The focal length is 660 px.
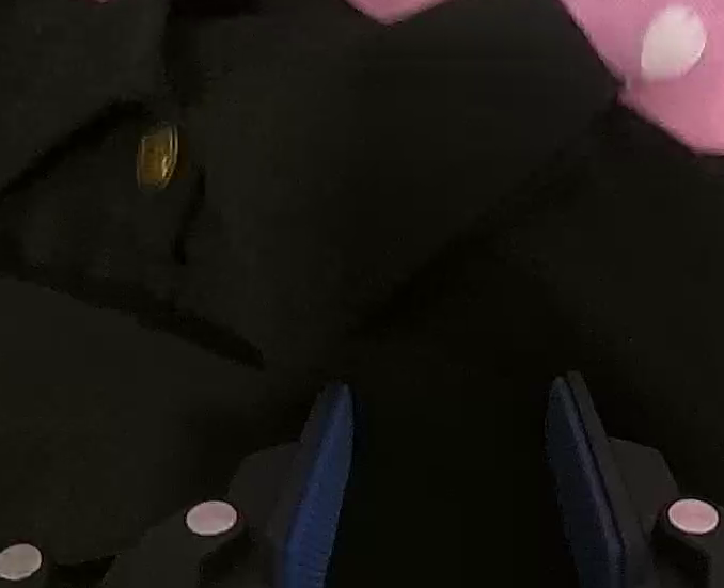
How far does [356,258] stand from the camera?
0.11 m

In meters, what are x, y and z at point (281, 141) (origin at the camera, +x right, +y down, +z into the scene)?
(-0.015, -0.028, 0.120)

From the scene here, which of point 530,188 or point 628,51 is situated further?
point 628,51

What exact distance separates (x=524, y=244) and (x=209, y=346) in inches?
2.36

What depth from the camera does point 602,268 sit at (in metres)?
0.11

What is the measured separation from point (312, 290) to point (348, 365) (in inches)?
0.56

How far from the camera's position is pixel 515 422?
10.5cm

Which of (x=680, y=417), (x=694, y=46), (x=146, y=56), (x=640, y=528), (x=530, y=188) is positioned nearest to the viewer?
(x=640, y=528)

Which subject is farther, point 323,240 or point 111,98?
point 111,98

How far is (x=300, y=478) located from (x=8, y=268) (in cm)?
9.2

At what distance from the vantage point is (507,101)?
0.406 ft

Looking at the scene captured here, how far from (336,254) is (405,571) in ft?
0.18

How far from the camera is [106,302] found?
4.99 inches

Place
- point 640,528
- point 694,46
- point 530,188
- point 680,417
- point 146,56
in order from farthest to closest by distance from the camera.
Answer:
1. point 694,46
2. point 146,56
3. point 530,188
4. point 680,417
5. point 640,528

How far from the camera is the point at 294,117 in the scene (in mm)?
122

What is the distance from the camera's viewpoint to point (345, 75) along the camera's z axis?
0.413 feet

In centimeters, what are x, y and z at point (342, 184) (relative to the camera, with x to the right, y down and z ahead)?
(-0.4, -2.0, 11.8)

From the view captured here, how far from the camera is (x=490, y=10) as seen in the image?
0.14 m

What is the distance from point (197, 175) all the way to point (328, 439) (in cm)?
5.9

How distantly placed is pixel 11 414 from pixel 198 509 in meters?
0.06

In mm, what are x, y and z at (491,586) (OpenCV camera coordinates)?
(19, 46, 93)

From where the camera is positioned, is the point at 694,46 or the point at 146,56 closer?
the point at 146,56

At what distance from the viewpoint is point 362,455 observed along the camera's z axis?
106 mm
